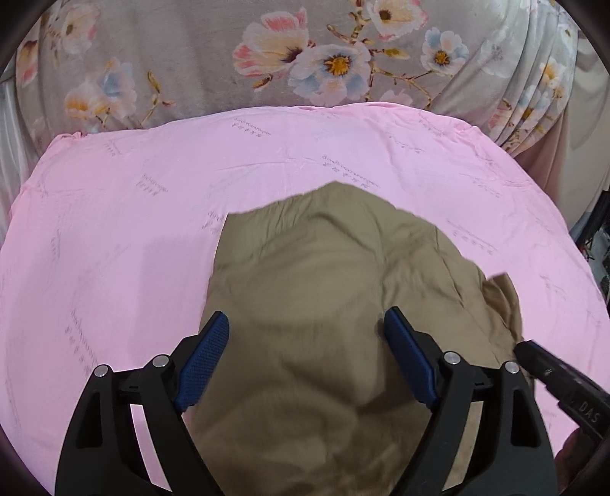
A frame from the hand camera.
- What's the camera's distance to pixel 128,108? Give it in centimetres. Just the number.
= 41.1
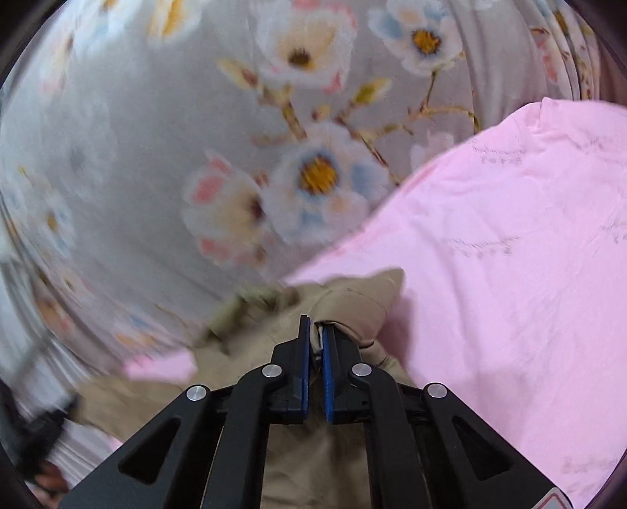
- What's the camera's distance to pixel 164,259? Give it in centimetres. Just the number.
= 42.2
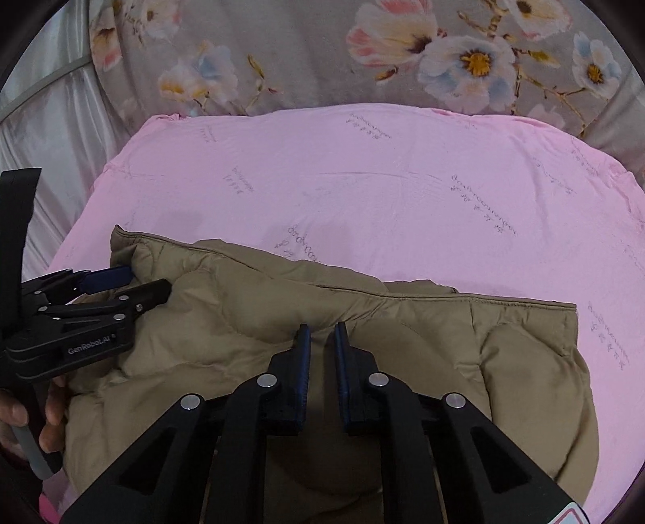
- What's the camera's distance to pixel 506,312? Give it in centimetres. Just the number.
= 14.1
